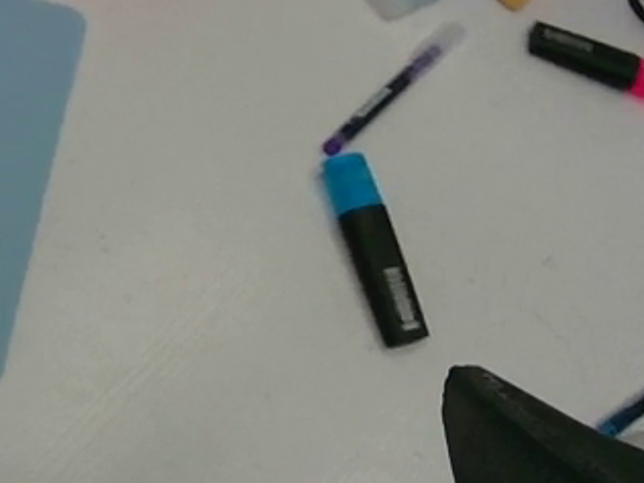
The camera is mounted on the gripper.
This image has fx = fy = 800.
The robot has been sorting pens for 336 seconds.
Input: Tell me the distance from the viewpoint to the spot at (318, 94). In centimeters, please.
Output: Roughly 46.0 centimeters.
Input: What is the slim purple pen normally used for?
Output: Writing or drawing
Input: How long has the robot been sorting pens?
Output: 336 seconds
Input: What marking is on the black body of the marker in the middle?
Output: A pale printed label
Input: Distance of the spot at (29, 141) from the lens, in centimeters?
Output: Depth: 38.1 centimeters.
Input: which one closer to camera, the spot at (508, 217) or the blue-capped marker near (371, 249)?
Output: The blue-capped marker near (371, 249) is nearer.
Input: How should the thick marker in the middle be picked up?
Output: Grip it gently across its body
